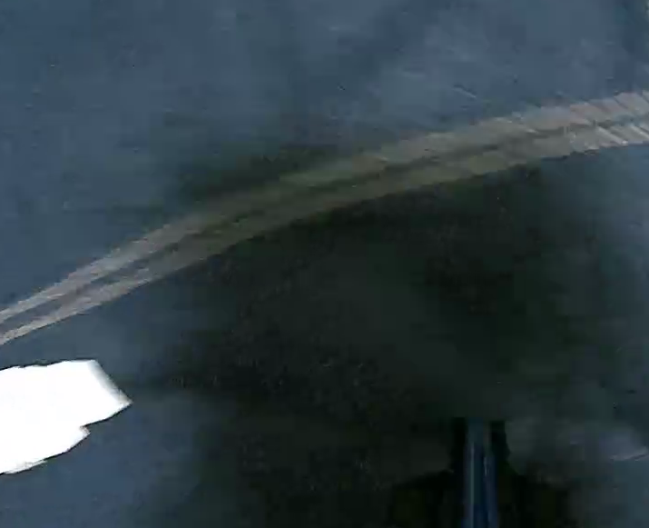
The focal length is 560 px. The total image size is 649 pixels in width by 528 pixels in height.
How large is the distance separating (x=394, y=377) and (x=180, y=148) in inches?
3.18

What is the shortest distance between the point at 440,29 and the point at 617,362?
8.6 cm

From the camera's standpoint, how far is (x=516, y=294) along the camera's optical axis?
4.53 inches

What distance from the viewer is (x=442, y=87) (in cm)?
11.7

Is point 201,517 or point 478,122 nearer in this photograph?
point 478,122

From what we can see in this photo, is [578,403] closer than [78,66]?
Yes

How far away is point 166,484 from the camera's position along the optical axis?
5.85 inches

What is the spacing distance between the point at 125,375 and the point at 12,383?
0.06 meters

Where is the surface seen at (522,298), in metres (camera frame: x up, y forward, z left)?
(-0.007, 0.115, -0.043)

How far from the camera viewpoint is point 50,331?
0.527 feet

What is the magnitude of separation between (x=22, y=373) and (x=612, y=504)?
181 millimetres

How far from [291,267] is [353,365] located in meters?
0.03

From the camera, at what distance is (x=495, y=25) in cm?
11.3

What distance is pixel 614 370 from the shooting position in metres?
0.11

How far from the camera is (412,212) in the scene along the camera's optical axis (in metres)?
0.12

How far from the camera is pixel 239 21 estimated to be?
0.451 feet

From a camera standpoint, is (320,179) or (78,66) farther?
(78,66)

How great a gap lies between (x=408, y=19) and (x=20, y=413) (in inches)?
6.69

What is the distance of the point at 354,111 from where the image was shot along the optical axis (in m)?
0.12

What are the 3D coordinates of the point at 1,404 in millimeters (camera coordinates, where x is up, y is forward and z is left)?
(-46, 170, 119)

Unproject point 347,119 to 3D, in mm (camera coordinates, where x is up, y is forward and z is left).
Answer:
(33, 126, -4)
